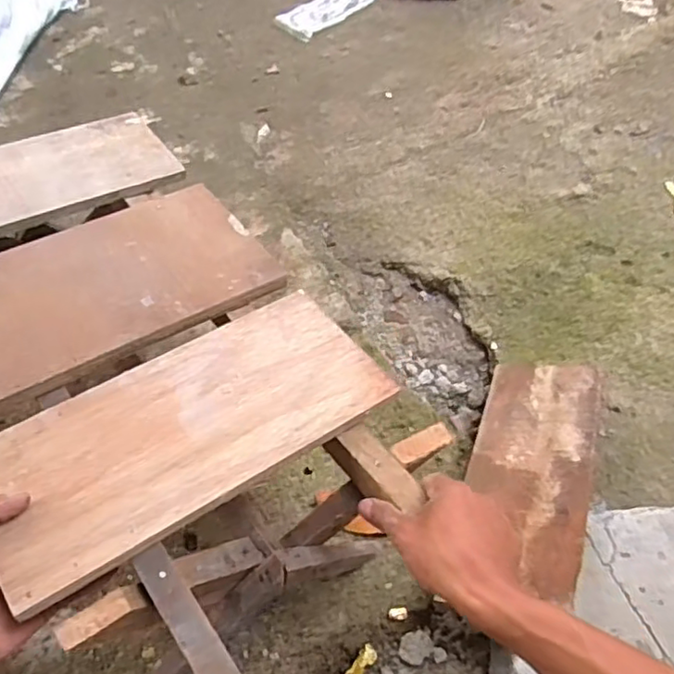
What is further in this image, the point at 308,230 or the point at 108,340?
the point at 308,230

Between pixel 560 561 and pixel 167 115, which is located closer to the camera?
pixel 560 561

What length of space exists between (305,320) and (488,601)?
0.982 ft

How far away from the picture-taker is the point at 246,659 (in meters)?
0.594

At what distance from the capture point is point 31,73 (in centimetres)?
120.6

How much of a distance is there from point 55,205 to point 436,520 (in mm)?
535

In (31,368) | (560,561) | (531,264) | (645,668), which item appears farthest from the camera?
(531,264)

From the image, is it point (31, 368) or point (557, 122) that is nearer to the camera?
point (31, 368)

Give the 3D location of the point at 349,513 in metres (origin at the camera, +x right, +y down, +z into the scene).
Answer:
(0.010, 0.155, 0.535)

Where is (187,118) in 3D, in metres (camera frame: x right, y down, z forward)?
(-0.268, -0.379, 1.127)

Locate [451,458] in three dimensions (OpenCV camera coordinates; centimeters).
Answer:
(13.5, 14.9, 75.8)

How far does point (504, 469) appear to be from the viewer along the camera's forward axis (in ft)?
2.252

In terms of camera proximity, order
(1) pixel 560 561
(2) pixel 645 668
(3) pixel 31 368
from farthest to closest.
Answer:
(1) pixel 560 561, (3) pixel 31 368, (2) pixel 645 668

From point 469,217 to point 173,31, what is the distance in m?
0.757

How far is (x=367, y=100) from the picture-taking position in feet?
3.832

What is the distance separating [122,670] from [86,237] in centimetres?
44.3

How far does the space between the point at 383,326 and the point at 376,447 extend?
1.322ft

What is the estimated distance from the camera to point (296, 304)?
608mm

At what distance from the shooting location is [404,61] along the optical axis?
4.087 ft

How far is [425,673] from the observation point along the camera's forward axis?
608 mm

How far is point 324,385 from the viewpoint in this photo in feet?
1.795

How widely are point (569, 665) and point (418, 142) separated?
0.899 m

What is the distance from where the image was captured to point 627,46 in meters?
1.259
